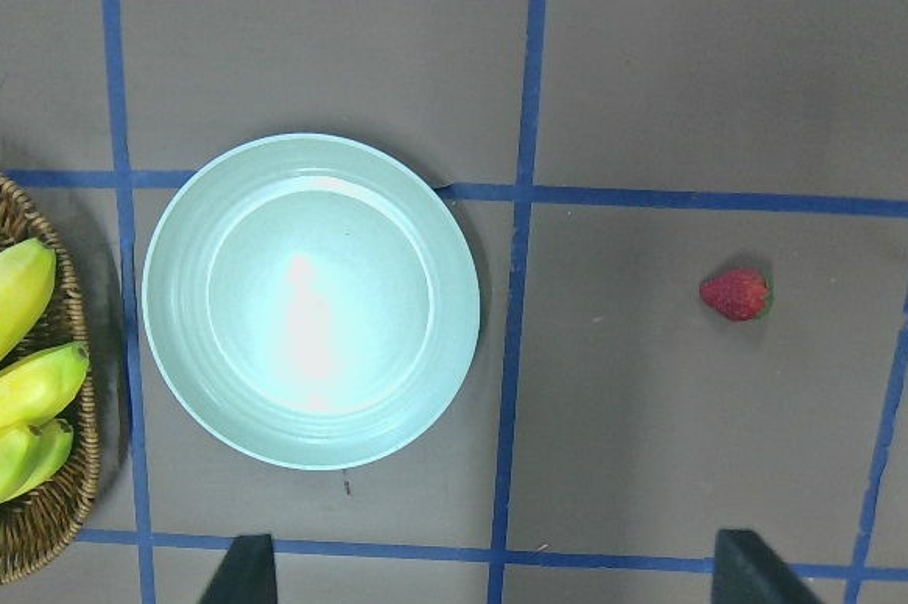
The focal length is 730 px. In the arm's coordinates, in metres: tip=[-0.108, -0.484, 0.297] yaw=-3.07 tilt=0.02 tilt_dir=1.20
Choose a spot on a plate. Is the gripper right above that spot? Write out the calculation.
Plate: at (312, 291)
Spot straight below the gripper: (475, 331)
Gap right in the picture ≈ -0.099 m
Gap up in the picture ≈ 0.023 m
Picture right, in the arm's axes = (cos(yaw), sin(yaw)) = (cos(-3.07), sin(-3.07)) = (-0.997, -0.072)
Picture up, in the arm's axes = (-sin(yaw), cos(yaw)) = (0.072, -0.997)
Move = gap right * picture right + gap up * picture up = -0.099 * (-0.997, -0.072) + 0.023 * (0.072, -0.997) = (0.100, -0.016) m
New position = tip + move = (-0.108, -0.484) + (0.100, -0.016) = (-0.008, -0.500) m
Distance to move = sqrt(0.100^2 + (-0.016)^2) = 0.101 m
Lined up (within 0.02 m)? 0.101 >= 0.02, so no
